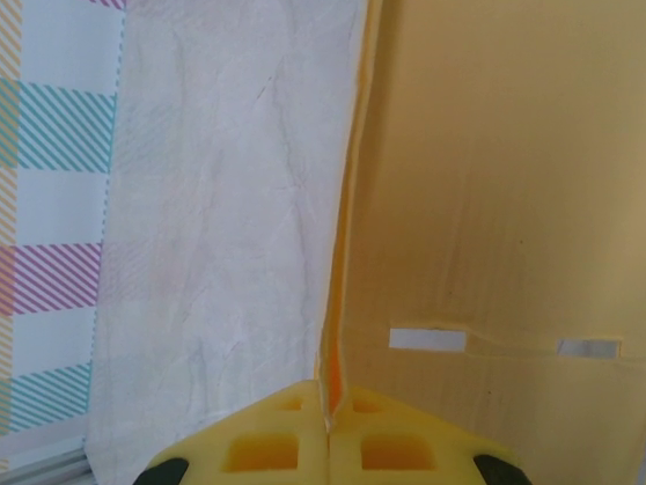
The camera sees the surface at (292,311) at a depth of 26.1 cm.
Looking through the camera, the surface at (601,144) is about 12.7 cm away.
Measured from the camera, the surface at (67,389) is 59.8 cm away.
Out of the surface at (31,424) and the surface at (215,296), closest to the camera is the surface at (215,296).
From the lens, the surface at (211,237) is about 32.7 cm away.
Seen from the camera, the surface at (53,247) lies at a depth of 51.5 cm.
